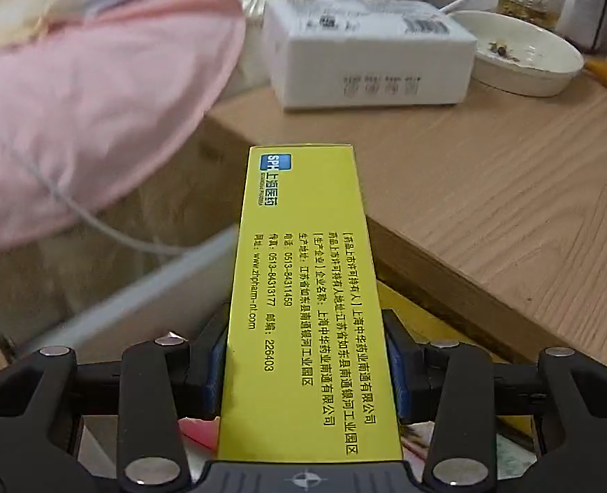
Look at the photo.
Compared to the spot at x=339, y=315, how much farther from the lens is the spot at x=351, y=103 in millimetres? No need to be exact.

223 mm

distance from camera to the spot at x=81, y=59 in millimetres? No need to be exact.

411 mm

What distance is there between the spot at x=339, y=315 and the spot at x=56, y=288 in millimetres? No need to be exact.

344 mm

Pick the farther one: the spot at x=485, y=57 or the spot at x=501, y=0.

The spot at x=501, y=0

